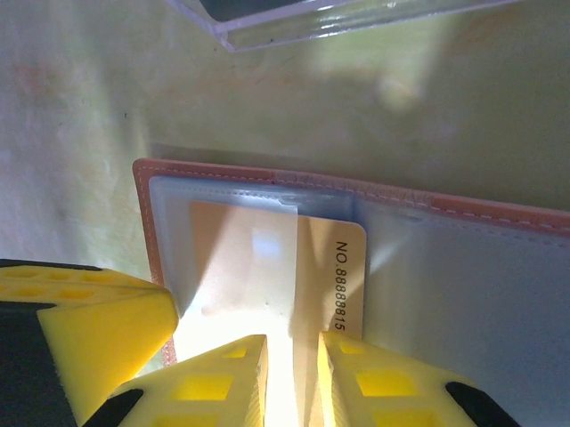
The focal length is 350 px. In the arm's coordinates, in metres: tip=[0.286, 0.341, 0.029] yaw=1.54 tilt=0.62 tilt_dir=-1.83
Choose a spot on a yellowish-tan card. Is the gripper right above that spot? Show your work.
Yellowish-tan card: pixel (329, 258)
Spot straight below the gripper: (311, 332)
Gap right in the image ≈ 0.006 m
Gap up in the image ≈ 0.025 m
Image right, in the arm's axes = (cos(yaw), sin(yaw)) = (cos(1.54), sin(1.54)) = (0.031, 1.000)
Image up, in the arm's axes = (-sin(yaw), cos(yaw)) = (-1.000, 0.031)
Move = gap right × image right + gap up × image up = 0.006 × (0.031, 1.000) + 0.025 × (-1.000, 0.031) = (-0.025, 0.007) m
Target = tip + move = (0.286, 0.341) + (-0.025, 0.007) = (0.261, 0.348) m
Length of the move = √((-0.025)² + 0.007²) = 0.026 m
Lined up (within 0.02 m)? 0.026 ≥ 0.02, so no
